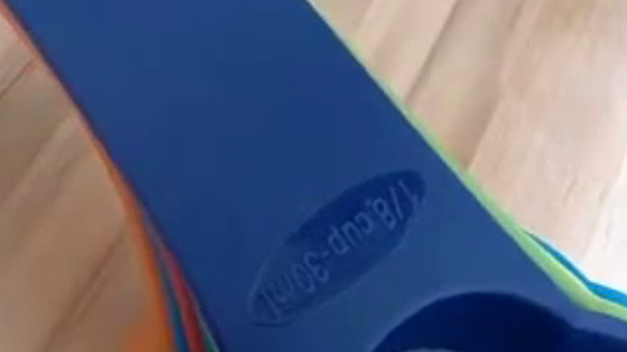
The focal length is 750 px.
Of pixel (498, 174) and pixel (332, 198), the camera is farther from pixel (498, 174).
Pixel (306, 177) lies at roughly 89 mm from the camera.
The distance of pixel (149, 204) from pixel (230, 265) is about 11 mm.
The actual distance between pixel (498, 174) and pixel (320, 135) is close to 132 mm.
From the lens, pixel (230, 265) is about 84 mm away.
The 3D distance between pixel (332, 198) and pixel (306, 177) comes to 4 mm.
